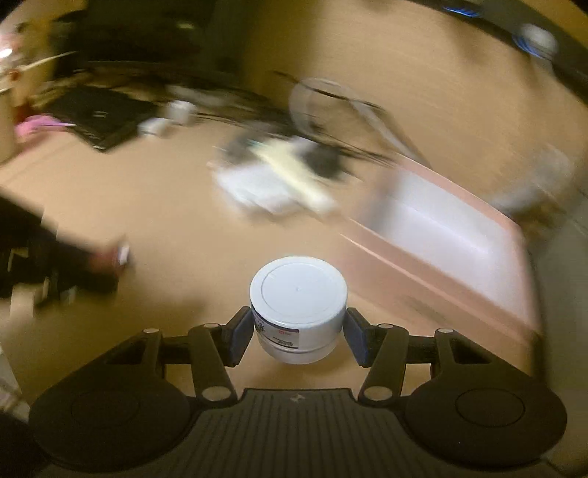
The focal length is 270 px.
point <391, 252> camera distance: 216 mm
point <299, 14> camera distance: 373 mm
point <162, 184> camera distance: 324 mm
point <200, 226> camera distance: 288 mm
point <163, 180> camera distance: 330 mm
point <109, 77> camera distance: 652 mm
